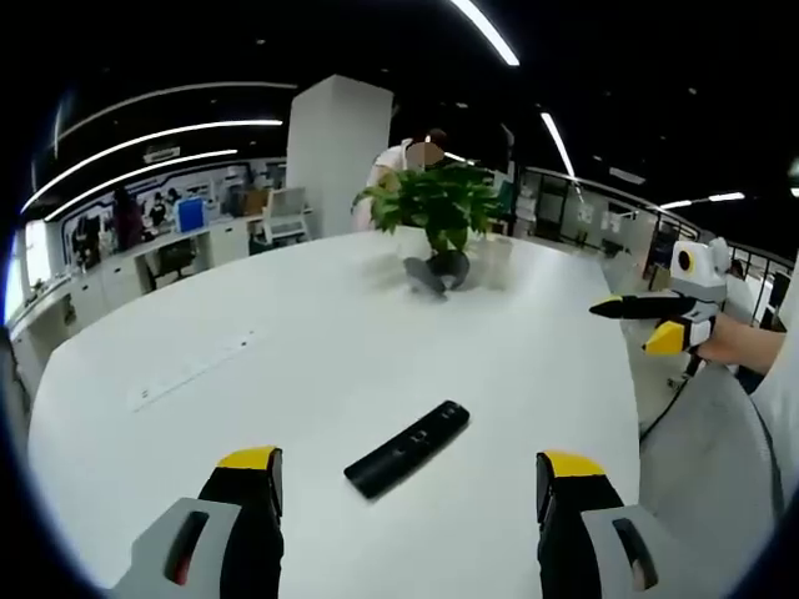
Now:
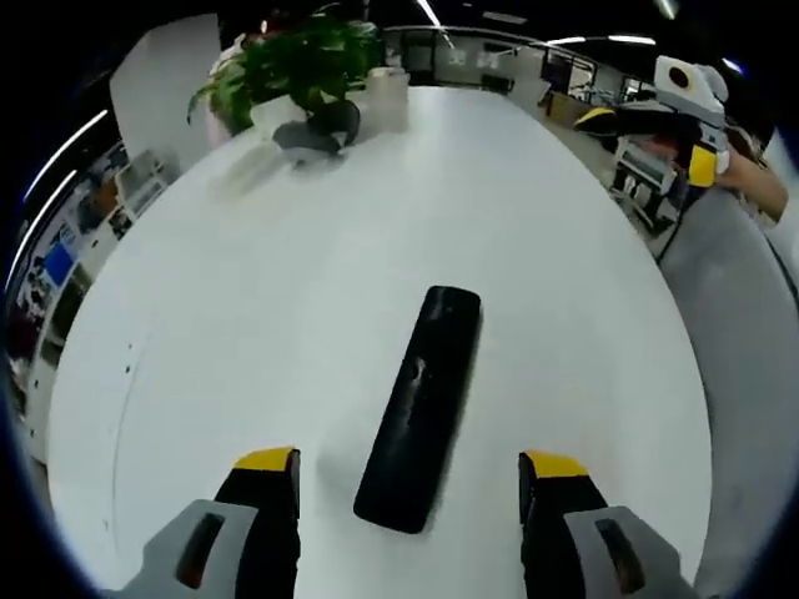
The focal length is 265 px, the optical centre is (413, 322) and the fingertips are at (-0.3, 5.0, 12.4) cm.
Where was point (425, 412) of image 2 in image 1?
[408, 455]
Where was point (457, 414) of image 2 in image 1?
[414, 468]
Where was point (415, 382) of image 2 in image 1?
[415, 439]
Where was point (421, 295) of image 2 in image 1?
[441, 402]
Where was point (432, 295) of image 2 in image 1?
[444, 404]
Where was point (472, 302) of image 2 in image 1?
[464, 416]
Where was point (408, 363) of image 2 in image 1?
[413, 429]
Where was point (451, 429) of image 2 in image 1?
[405, 473]
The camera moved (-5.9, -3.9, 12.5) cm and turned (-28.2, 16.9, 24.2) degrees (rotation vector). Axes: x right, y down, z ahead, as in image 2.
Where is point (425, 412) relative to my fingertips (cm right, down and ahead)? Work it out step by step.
Same point in image 1: (408, 455)
Lens distortion: too large to triangulate
Estimated depth ~ 13.1 cm
Right of the camera ~ 0.6 cm
Down from the camera ~ 4.6 cm
From the fingertips = (right, down, depth) - fingertips = (0.6, 4.6, 13.1) - (-0.3, 5.0, 12.4) = (0.9, -0.4, 0.7) cm
If I closed now, would that point be between the fingertips? maybe
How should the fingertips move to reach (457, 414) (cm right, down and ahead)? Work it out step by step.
Same point in image 1: (414, 468)
Lens distortion: too large to triangulate
Estimated depth ~ 13.6 cm
Right of the camera ~ 2.4 cm
Down from the camera ~ 5.0 cm
From the fingertips = (right, down, depth) - fingertips = (2.4, 5.0, 13.6) - (-0.3, 5.0, 12.4) = (2.7, 0.0, 1.2) cm
If I closed now, would that point be between the fingertips? maybe
